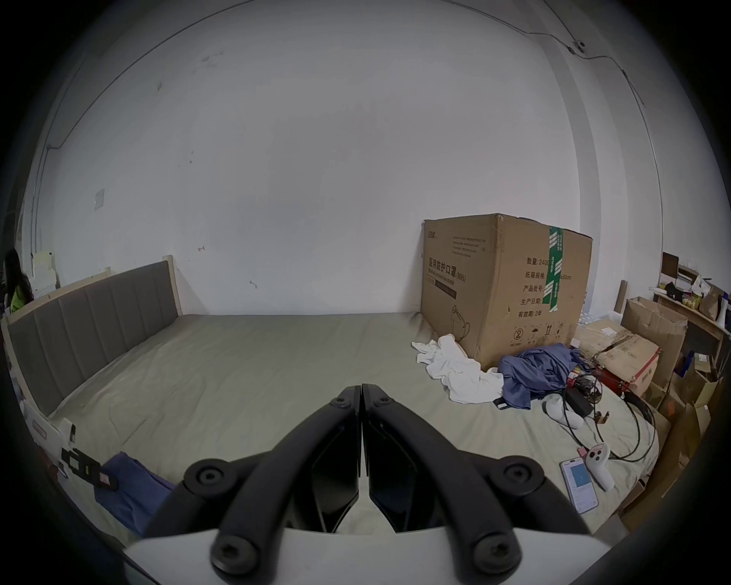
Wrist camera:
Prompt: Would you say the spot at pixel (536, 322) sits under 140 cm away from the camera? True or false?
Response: true

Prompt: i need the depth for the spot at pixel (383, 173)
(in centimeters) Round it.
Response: The camera is 99 cm from the spot at pixel (383, 173).

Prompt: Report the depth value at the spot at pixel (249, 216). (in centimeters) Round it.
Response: That's 99 cm.

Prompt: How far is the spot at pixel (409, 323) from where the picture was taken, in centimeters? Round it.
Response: It's about 101 cm away.

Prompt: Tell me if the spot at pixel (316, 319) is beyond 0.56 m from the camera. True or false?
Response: true

